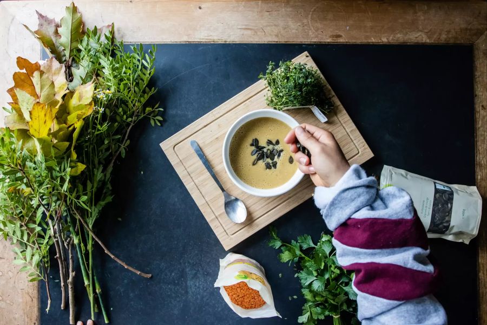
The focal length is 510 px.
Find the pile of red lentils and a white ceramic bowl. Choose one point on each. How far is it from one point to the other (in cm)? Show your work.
Pile of red lentils: at (244, 296), depth ≈ 85.3 cm
White ceramic bowl: at (227, 158), depth ≈ 85.8 cm
Gap in the image plane ≈ 22.9 cm
Depth gap = 85.8 - 85.3 = 0.5 cm
Distance = sqrt(gap in the image plane^2 + depth gap^2) = sqrt(22.9^2 + 0.5^2) = 22.9 cm
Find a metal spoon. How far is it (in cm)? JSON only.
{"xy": [230, 200], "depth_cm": 88.1}
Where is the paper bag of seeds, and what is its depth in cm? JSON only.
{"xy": [440, 203], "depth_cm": 88.0}
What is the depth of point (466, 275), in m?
0.90
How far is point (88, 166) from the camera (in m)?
0.87
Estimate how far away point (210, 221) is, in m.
0.89
